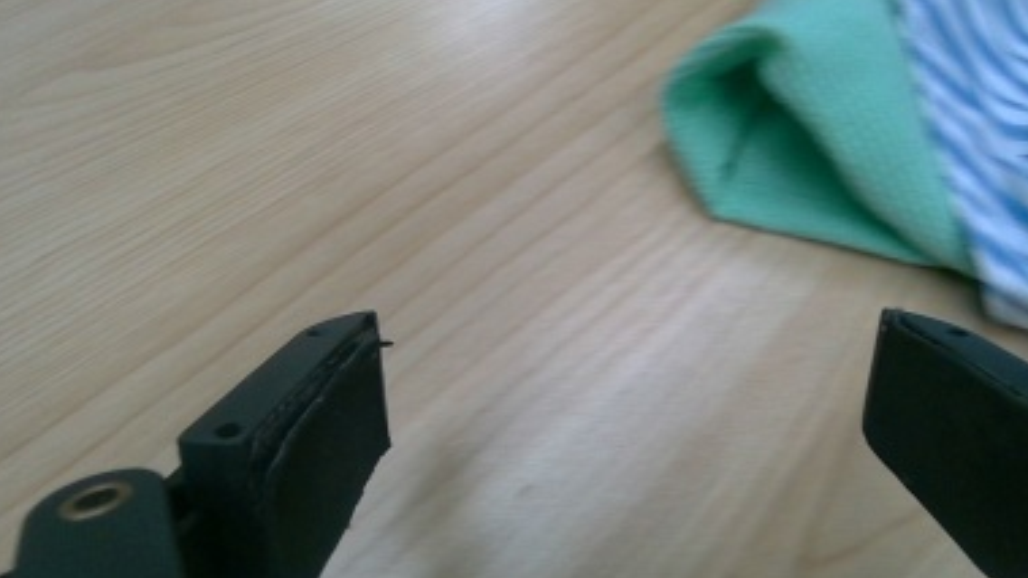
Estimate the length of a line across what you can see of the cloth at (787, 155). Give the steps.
Physical size ≈ 5.8 cm
Endpoints: (691, 184), (917, 117)
Apparent size = √((917 - 691)² + (184 - 117)²) = 236 px
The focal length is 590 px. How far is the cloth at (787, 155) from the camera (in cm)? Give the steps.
Distance = focal length × physical size / apparent size = 590 × 5.8 / 236 = 14.5 cm
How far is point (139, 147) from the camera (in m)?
0.166
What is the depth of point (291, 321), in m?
0.142
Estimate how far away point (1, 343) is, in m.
0.140
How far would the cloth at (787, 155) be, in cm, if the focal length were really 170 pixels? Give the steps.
Distance = focal length × physical size / apparent size = 170 × 5.8 / 236 = 4.2 cm
